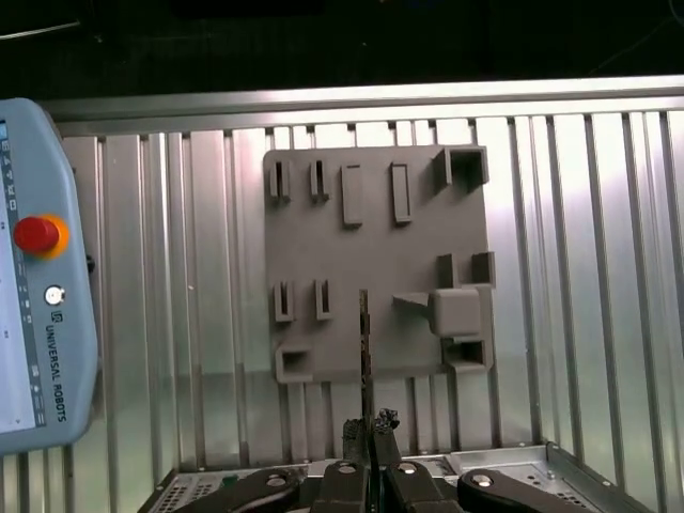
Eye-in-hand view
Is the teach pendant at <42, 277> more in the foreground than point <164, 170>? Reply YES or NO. YES
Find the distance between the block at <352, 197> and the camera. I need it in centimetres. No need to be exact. about 39 centimetres
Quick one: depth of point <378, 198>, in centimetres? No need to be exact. about 40 centimetres
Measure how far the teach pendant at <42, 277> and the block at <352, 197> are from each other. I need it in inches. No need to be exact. about 11 inches
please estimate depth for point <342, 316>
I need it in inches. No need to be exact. about 16 inches
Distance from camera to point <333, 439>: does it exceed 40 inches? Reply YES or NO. NO
